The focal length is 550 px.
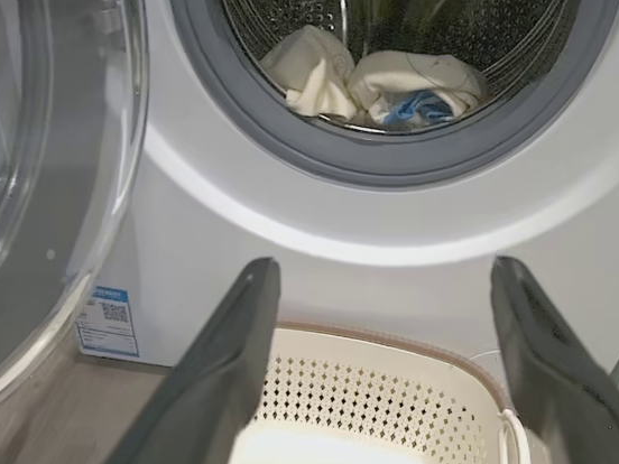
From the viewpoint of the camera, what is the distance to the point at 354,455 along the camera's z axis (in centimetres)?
62.3

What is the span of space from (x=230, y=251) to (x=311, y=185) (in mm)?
106

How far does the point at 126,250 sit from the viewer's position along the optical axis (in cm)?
56.9

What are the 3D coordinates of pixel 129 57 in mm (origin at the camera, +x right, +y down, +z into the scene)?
(-92, -90, 291)

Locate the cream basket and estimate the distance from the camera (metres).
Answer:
(390, 383), 0.589 metres

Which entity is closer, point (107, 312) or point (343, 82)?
point (343, 82)

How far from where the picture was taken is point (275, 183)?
50.6cm

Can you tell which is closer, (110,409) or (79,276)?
(79,276)

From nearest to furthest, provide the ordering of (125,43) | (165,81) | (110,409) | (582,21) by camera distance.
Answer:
(125,43)
(582,21)
(165,81)
(110,409)

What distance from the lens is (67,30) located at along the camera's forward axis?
0.297 metres

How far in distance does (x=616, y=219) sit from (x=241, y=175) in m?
0.331

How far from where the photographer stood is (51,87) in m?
0.322

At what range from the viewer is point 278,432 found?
64.1 centimetres

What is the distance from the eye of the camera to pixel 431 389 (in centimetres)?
57.4

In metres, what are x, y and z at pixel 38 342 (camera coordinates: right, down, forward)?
(-0.130, 0.053, 0.289)

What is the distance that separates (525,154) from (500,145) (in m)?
0.024

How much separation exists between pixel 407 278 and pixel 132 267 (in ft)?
0.904

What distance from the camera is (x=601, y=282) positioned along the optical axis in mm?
490
